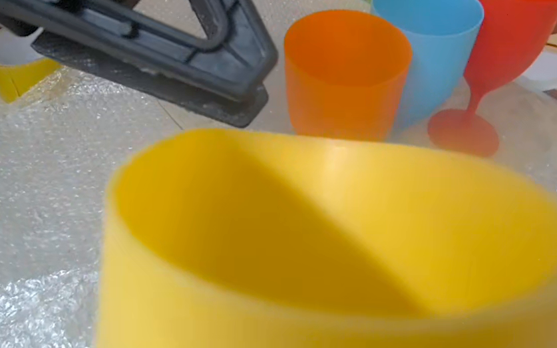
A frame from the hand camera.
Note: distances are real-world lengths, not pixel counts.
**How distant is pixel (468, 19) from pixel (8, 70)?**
The direct distance between pixel (8, 70) and pixel (468, 19) works out to 0.451 m.

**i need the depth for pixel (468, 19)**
From the viewpoint of this photo, pixel (468, 19) is 0.337 m away.

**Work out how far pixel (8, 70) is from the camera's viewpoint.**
From the viewpoint of this photo, pixel (8, 70) is 0.476 m away.

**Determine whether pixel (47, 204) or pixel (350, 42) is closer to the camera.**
Depth-wise, of pixel (47, 204) and pixel (350, 42), the nearer is pixel (350, 42).

